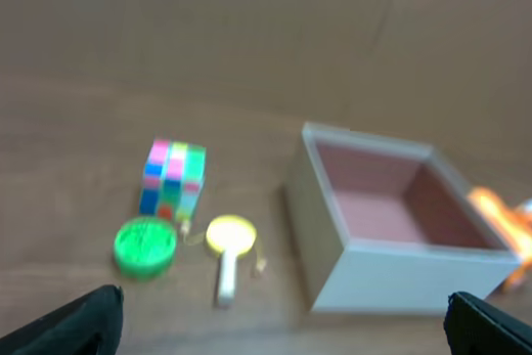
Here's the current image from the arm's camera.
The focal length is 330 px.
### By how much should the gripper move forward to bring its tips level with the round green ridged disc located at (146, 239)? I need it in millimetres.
177 mm

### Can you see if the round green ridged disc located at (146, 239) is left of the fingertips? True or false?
true

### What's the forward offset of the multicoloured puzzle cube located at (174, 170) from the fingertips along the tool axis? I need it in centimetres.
23.6 cm

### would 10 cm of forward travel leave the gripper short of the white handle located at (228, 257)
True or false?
true

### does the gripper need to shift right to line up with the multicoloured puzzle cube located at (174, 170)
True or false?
false

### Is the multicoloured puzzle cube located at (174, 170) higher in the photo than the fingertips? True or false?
true

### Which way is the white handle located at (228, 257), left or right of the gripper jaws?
left

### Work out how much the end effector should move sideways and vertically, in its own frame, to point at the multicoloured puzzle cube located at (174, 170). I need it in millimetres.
113 mm to the left, 61 mm down

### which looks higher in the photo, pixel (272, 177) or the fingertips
pixel (272, 177)

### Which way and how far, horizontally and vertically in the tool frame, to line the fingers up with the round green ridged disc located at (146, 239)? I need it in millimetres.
126 mm to the left, 104 mm down

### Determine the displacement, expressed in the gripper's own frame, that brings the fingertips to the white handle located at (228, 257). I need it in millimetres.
56 mm to the left, 133 mm down, 190 mm forward

